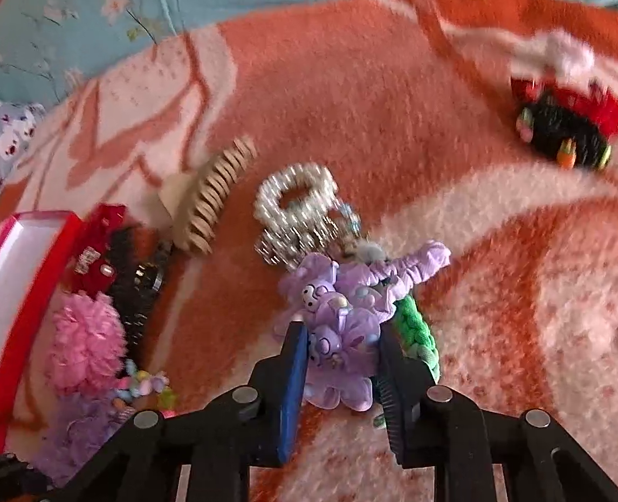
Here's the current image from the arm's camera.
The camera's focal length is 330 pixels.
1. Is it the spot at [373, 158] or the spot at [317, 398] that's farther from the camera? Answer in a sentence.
The spot at [373, 158] is the more distant one.
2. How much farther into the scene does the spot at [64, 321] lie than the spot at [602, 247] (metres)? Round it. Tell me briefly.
Around 0.05 meters, I think.
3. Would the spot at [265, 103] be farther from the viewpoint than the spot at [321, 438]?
yep
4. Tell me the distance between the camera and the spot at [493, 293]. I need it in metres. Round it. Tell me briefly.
Around 0.14 meters.
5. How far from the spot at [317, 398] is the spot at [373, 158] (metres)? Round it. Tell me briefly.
Around 0.16 meters, point to point.
